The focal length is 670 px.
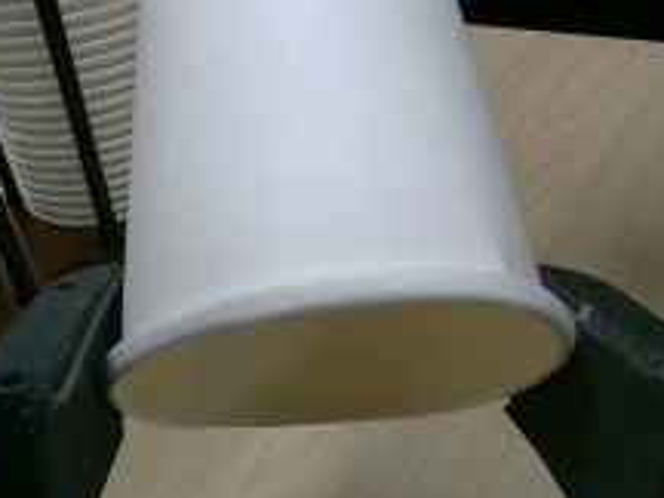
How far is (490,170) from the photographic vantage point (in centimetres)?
7.6

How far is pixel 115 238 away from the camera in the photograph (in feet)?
0.766

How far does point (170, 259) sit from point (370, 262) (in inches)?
0.88

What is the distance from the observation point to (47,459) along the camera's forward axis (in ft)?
0.213

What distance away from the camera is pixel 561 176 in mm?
289

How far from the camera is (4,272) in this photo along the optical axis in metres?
0.222

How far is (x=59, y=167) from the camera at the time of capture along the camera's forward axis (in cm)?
23.2

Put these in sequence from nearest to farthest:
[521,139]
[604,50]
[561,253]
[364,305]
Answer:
[364,305], [561,253], [521,139], [604,50]

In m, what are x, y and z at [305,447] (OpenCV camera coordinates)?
(-0.007, 0.053, 0.177)

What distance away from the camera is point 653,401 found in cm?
6.9

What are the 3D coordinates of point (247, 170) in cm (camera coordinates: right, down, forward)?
(-0.9, -0.8, 6.9)

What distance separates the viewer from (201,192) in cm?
7.0

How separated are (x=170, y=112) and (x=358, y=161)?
25 millimetres

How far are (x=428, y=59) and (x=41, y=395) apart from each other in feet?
0.184

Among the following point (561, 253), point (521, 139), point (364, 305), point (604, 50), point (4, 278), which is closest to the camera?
point (364, 305)

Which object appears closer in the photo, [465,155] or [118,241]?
[465,155]

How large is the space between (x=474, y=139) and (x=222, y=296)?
0.110 ft

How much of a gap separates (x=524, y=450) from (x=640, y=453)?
11.0cm

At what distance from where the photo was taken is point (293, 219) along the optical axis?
6.5 centimetres

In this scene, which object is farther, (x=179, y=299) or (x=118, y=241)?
(x=118, y=241)

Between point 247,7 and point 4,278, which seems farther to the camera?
point 4,278

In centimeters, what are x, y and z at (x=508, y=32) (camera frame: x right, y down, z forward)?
(11.3, -14.0, 44.5)

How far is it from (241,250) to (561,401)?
0.045 meters
